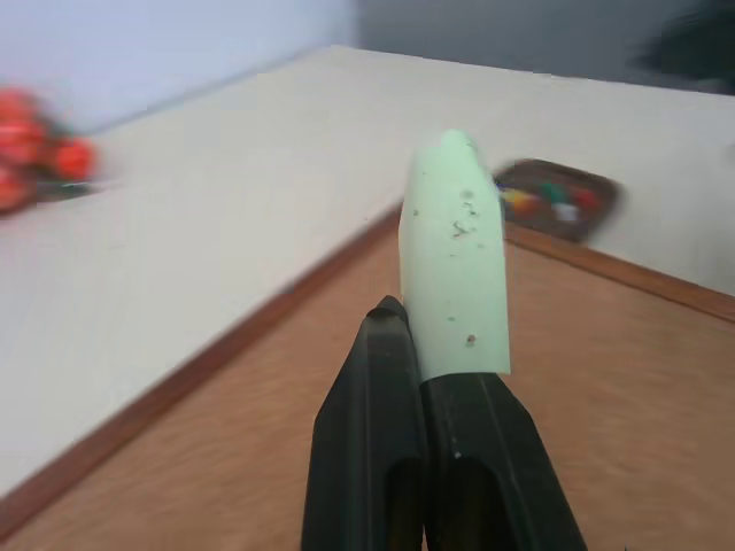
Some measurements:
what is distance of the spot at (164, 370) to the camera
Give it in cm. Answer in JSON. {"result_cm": 24.2}
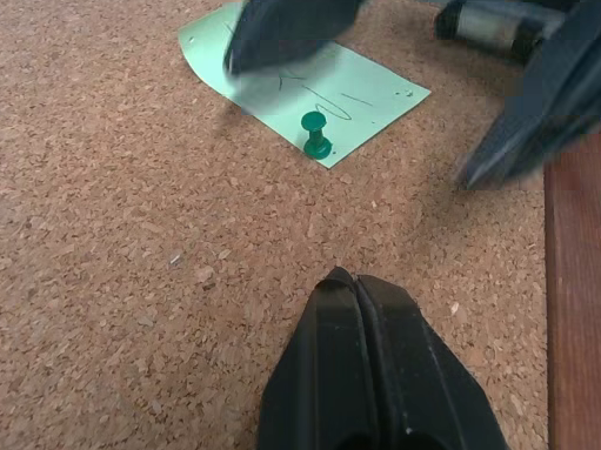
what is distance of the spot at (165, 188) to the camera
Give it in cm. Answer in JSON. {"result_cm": 12.3}
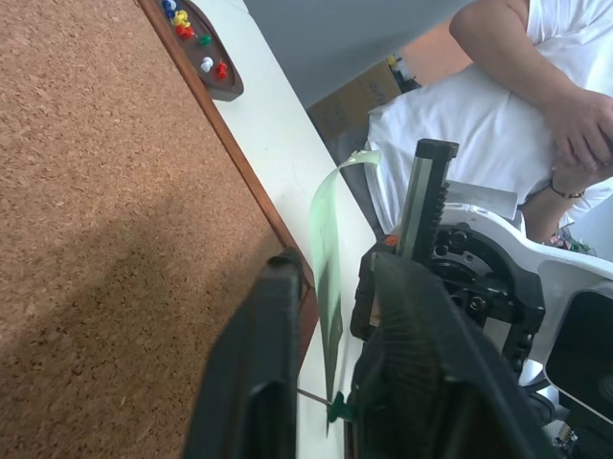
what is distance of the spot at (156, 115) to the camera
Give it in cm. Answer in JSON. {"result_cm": 19.7}
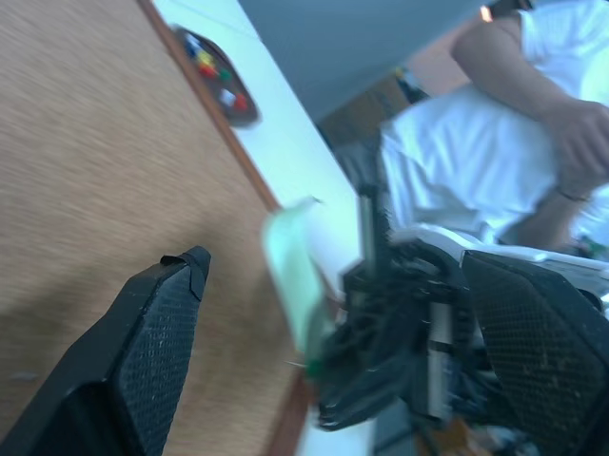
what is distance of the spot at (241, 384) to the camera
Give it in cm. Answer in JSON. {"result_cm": 16.8}
